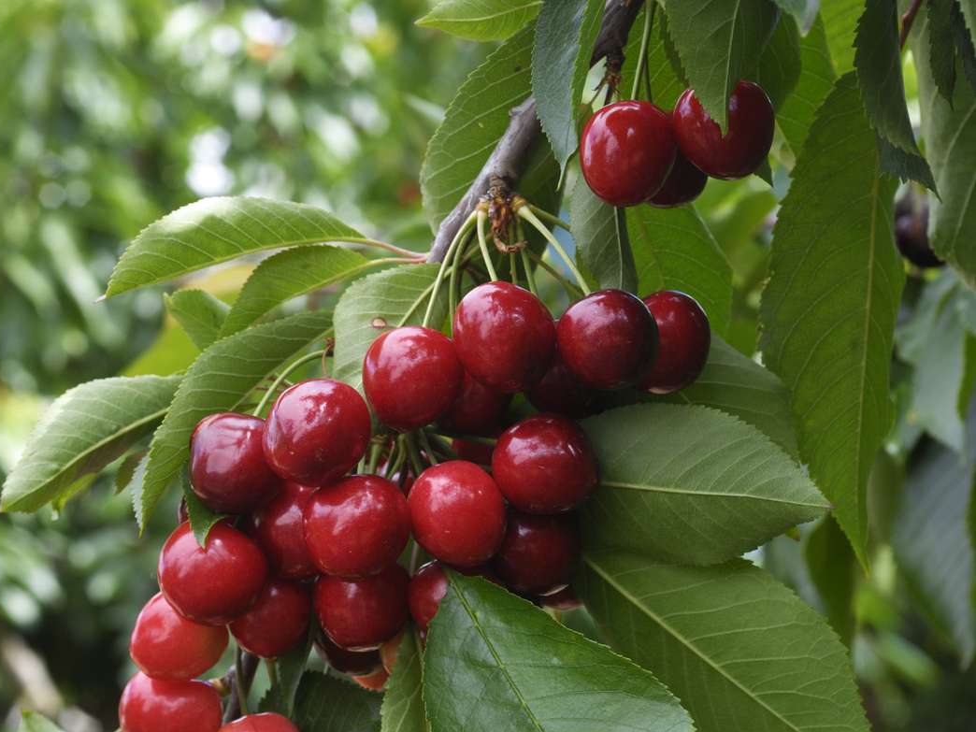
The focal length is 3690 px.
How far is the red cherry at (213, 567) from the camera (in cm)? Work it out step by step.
Edge pixels: (158, 573), (268, 573)
True size ≈ 2.5 cm
Size in the image = 268 - 158 = 110 px
Depth = focal length × true size / size in the image = 3690 × 2.5 / 110 = 83.9 cm
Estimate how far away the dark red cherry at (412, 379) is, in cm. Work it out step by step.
Edge pixels: (412, 326), (412, 430)
True size ≈ 2.3 cm
Size in the image = 430 - 326 = 104 px
Depth = focal length × true size / size in the image = 3690 × 2.3 / 104 = 81.6 cm
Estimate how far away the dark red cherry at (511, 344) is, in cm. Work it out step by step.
Edge pixels: (504, 281), (504, 393)
True size ≈ 2.5 cm
Size in the image = 393 - 281 = 112 px
Depth = focal length × true size / size in the image = 3690 × 2.5 / 112 = 82.4 cm
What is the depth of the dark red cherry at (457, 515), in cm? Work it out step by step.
Edge pixels: (456, 460), (457, 569)
True size ≈ 2.4 cm
Size in the image = √((457 - 456)² + (569 - 460)²) = 109 px
Depth = focal length × true size / size in the image = 3690 × 2.4 / 109 = 81.2 cm
